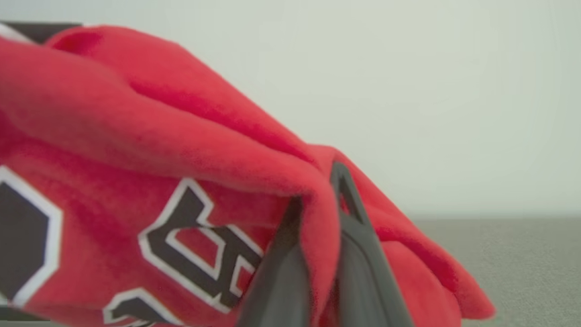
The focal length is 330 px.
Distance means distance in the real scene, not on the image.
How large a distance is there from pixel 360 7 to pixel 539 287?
1.410 ft

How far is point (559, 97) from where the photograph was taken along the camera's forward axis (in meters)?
0.451

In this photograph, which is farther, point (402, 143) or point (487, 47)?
point (402, 143)

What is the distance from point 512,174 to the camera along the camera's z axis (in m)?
0.525

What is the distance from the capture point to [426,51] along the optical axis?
0.432 m

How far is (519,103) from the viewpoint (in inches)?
18.10

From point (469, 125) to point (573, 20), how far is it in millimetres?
181

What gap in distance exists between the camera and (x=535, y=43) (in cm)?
41.5

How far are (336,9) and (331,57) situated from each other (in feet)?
0.195

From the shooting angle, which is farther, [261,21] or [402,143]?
[402,143]

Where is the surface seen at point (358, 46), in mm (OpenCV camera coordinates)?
(91, -155, 436)

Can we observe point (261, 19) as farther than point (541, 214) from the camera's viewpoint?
No

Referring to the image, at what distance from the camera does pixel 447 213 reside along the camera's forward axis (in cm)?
57.2

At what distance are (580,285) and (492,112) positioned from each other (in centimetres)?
26.1

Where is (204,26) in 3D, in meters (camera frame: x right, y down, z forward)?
(-0.111, -0.178, 0.438)

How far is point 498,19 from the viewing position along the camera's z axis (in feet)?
1.326

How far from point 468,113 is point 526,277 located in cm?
23.7

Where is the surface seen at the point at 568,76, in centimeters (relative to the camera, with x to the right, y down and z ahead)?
(38.6, -12.1, 43.5)

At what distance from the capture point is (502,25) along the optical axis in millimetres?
407

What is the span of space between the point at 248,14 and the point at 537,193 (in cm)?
54.2

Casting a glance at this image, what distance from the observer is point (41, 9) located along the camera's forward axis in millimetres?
440
